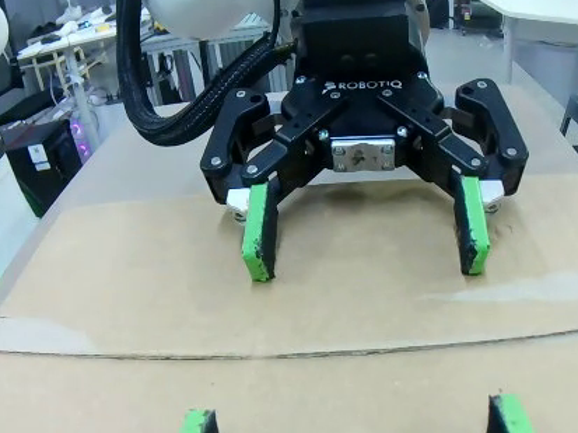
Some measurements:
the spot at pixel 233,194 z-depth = 22 cm
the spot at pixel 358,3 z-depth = 22 cm
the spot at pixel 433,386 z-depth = 16 cm
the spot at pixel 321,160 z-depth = 25 cm
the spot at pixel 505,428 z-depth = 10 cm
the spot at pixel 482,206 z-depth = 20 cm
